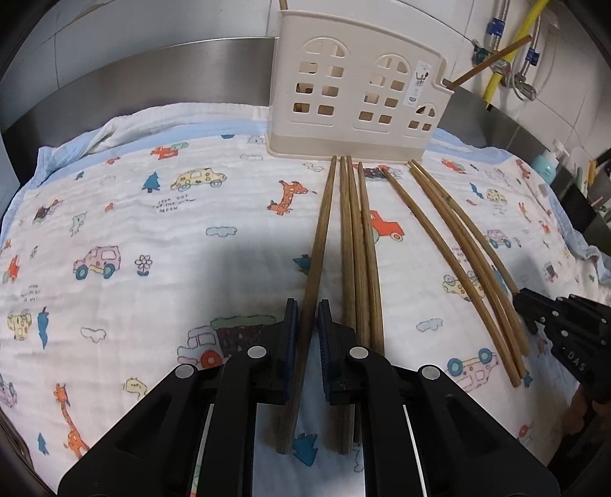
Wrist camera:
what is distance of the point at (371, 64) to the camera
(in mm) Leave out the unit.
148
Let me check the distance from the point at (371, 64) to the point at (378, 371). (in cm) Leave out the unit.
21.2
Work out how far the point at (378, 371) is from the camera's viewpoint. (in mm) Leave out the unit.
68
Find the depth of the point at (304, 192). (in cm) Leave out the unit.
18.8
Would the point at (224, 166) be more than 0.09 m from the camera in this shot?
Yes
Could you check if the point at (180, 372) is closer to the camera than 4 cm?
No
